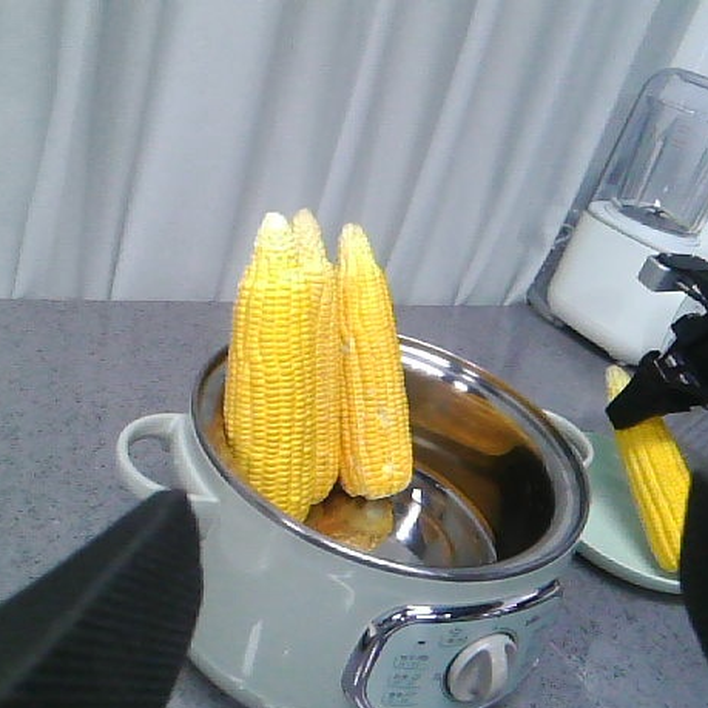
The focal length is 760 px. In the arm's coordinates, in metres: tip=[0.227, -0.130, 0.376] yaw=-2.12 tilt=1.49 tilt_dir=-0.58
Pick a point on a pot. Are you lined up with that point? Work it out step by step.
Pot: pixel (395, 639)
Where the gripper would land if lowered vertically: below the image
Offset right in the image ≈ 0.048 m
Offset up in the image ≈ 0.154 m
Image right, in the arm's axes = (cos(yaw), sin(yaw)) = (cos(-2.12), sin(-2.12)) = (-0.522, -0.853)
Image up, in the arm's axes = (-sin(yaw), cos(yaw)) = (0.853, -0.522)
Move = offset right × image right + offset up × image up = 0.048 × (-0.522, -0.853) + 0.154 × (0.853, -0.522) = (0.106, -0.121) m
New position = tip + move = (0.227, -0.130) + (0.106, -0.121) = (0.333, -0.251) m
Length of the move = √(0.106² + (-0.121)²) = 0.161 m
Lined up (within 0.02 m)? 0.161 ≥ 0.02, so no
